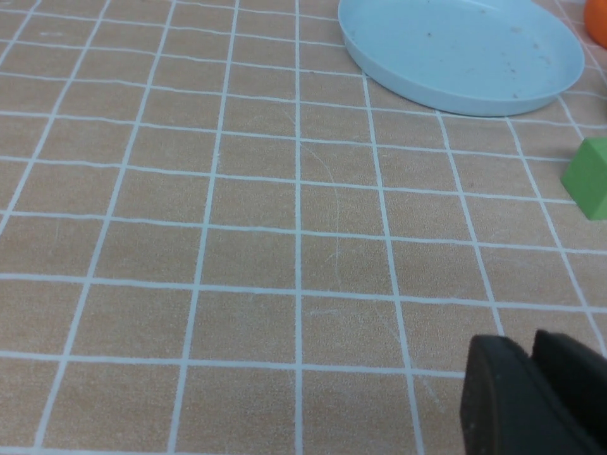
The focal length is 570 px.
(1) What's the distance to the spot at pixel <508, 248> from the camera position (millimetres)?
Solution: Roughly 307 millimetres.
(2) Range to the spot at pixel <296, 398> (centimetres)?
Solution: Roughly 23.1 centimetres.
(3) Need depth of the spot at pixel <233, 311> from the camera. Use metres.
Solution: Roughly 0.255 metres.
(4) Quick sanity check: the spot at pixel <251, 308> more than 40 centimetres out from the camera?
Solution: No.
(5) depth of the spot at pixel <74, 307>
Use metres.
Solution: Roughly 0.245 metres.
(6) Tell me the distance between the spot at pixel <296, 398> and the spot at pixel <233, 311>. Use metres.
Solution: Roughly 0.049 metres.
